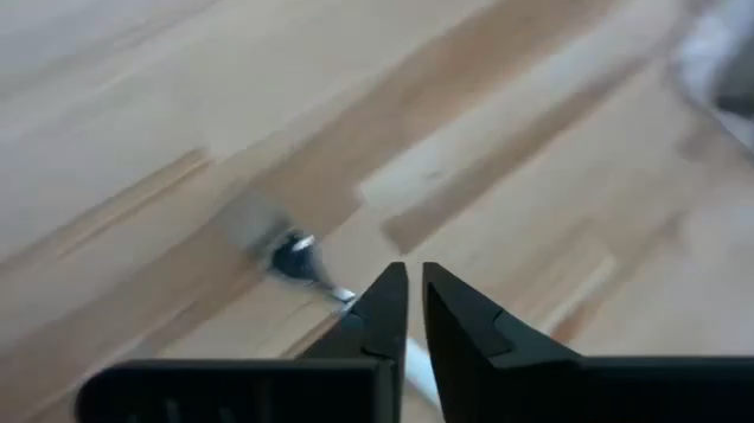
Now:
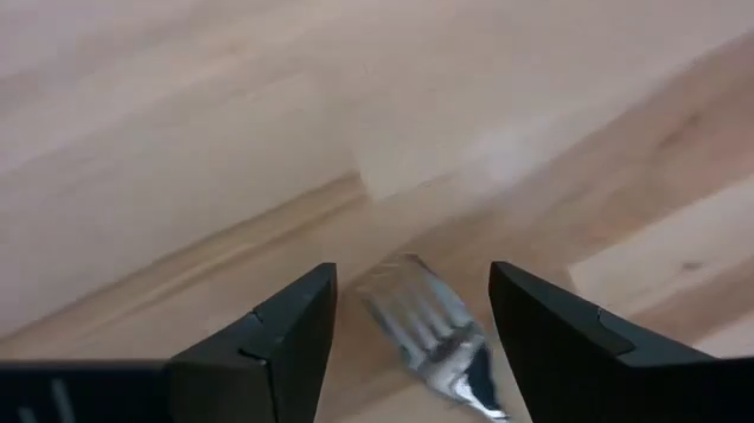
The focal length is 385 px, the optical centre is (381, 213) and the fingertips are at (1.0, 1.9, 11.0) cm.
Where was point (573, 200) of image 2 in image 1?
[348, 144]
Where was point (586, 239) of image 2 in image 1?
[362, 167]
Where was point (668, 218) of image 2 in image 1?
[412, 148]
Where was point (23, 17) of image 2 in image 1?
out of view
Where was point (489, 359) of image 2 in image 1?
[317, 252]
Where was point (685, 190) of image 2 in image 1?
[420, 128]
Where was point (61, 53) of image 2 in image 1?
out of view
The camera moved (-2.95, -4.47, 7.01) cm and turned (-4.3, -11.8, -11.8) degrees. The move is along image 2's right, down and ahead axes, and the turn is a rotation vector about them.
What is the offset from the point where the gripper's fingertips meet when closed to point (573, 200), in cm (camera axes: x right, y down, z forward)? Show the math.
Same point in image 1: (348, 144)
Lens distortion: small
With the camera's turn undone = (348, 144) rotated by (4.3, 11.8, 11.8) degrees = (445, 116)
Shift in x = 445 - 573 = -128 px
Pixels from centre = 445 - 381 = 64 px
Depth = (focal length * move right - pixels from centre * move ahead) / shift = (385 * (-2.95) - 64 * 7.01) / (-128) = (-1135.75 - 448.64) / (-128) = -1584.39 / (-128) = 12.4 cm
Right of the camera = (x - centre x) * depth / focal length = (573 - 381) * 12.4 / 385 = 6.2 cm
Down from the camera = (y - centre y) * depth / focal length = (200 - 213) * 12.4 / 385 = -0.4 cm
Offset = (right, down, depth) - fingertips = (6.2, -0.4, 12.4) - (1.0, 1.9, 11.0) = (5.2, -2.3, 1.4) cm
Would the fingertips close on that exact spot? no
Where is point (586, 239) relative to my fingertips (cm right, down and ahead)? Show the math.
Same point in image 1: (362, 167)
Lens distortion: small
With the camera's turn undone = (362, 167) rotated by (4.3, 11.8, 11.8) degrees = (455, 142)
Shift in x = 455 - 586 = -131 px
Pixels from centre = 455 - 381 = 74 px
Depth = (focal length * move right - pixels from centre * move ahead) / shift = (385 * (-2.95) - 74 * 7.01) / (-131) = (-1135.75 - 518.74) / (-131) = -1654.49 / (-131) = 12.6 cm
Right of the camera = (x - centre x) * depth / focal length = (586 - 381) * 12.6 / 385 = 6.7 cm
Down from the camera = (y - centre y) * depth / focal length = (239 - 213) * 12.6 / 385 = 0.9 cm
Offset = (right, down, depth) - fingertips = (6.7, 0.9, 12.6) - (1.0, 1.9, 11.0) = (5.7, -1.0, 1.6) cm
Would the fingertips close on that exact spot? no
